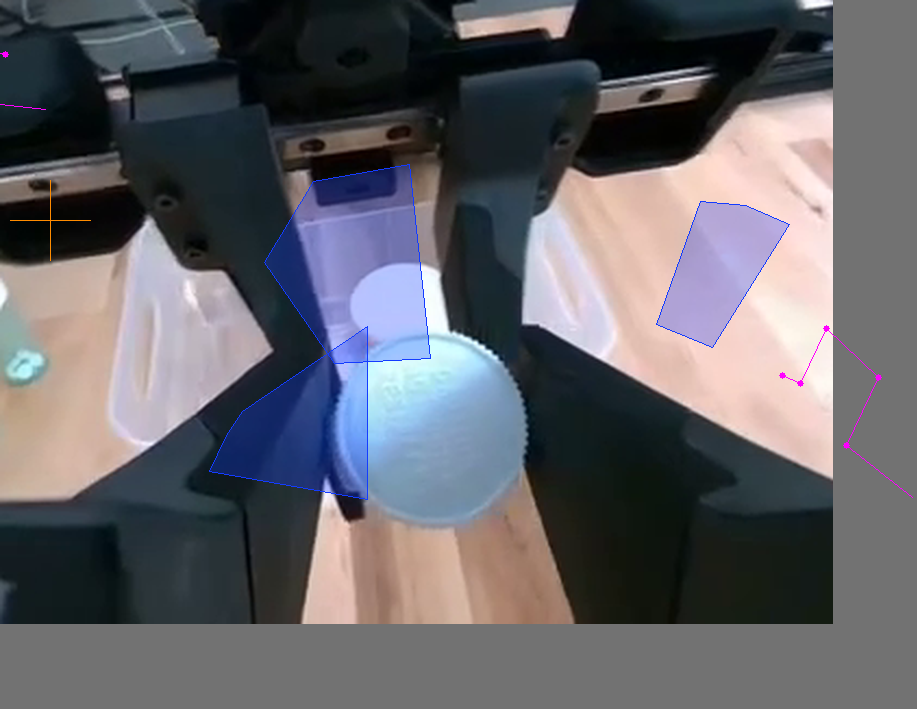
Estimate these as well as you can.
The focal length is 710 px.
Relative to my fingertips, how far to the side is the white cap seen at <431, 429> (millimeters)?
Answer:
left 2
